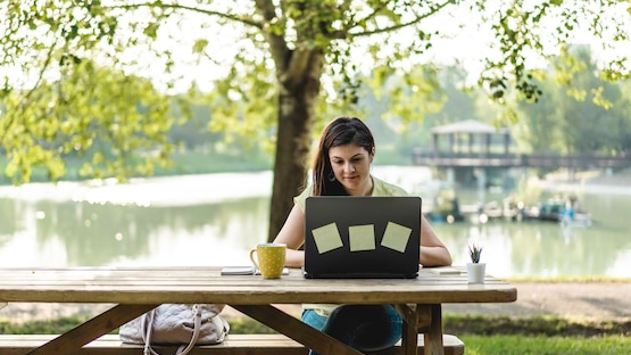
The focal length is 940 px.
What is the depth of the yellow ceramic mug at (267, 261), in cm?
304.9
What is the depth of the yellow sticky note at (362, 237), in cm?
299.8
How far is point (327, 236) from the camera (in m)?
2.998
